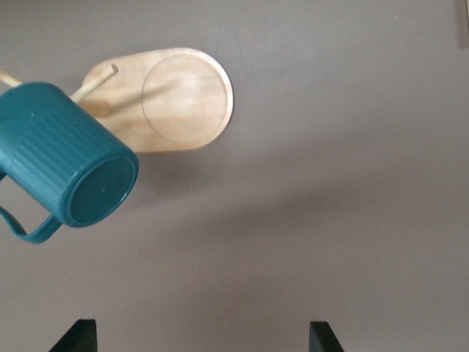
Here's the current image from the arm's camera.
In the left-right direction, the cup is displaced from the claw by 115 millimetres left.
Going by the hand-eye camera, the hand must shift toward the cup up.
